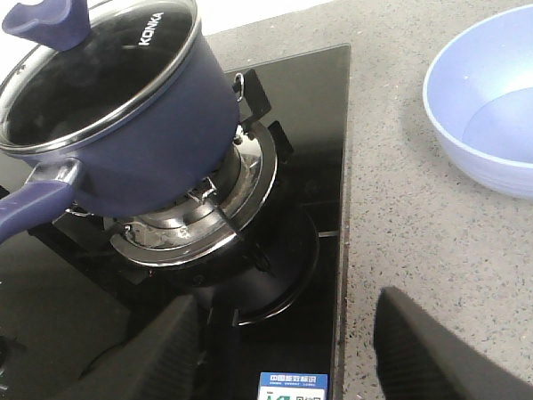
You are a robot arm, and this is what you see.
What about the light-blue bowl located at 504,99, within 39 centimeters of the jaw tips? yes
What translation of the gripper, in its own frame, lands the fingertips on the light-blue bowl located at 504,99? 17.0 centimeters to the right; 2.8 centimeters up; 24.5 centimeters forward
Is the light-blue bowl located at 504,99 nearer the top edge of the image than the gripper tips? yes
